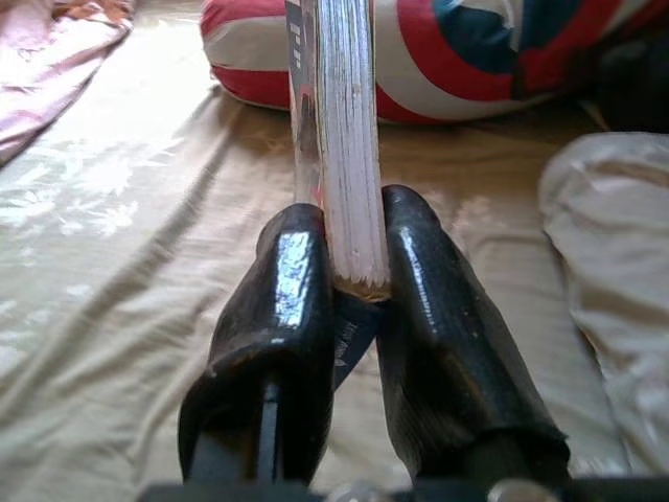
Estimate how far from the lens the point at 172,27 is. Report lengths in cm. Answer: 102.8 cm
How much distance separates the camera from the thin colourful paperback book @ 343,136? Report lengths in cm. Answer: 7.9 cm
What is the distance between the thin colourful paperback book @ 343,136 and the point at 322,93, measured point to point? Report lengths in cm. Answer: 1.1 cm
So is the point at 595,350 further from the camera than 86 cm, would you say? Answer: no
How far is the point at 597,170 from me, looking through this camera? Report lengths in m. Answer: 0.455 m
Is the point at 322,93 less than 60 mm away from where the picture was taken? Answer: no
